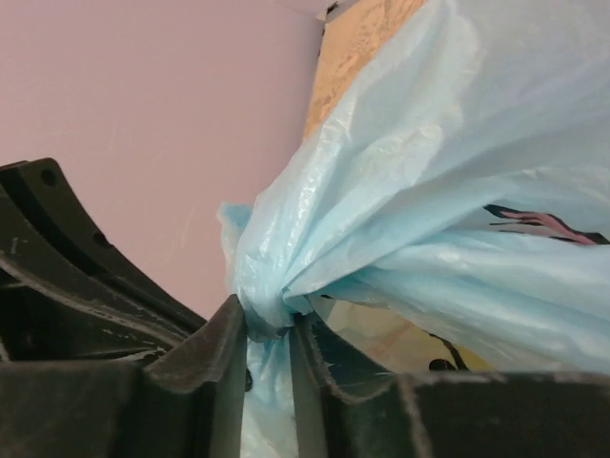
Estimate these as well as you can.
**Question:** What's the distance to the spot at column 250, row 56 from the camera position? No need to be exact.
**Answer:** 23 inches

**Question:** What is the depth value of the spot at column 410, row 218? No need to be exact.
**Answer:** 5 inches

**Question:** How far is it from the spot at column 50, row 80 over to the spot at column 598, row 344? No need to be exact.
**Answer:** 23 inches

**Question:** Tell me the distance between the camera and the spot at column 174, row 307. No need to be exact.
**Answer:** 6 inches

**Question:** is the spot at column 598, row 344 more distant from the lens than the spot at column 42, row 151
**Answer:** no

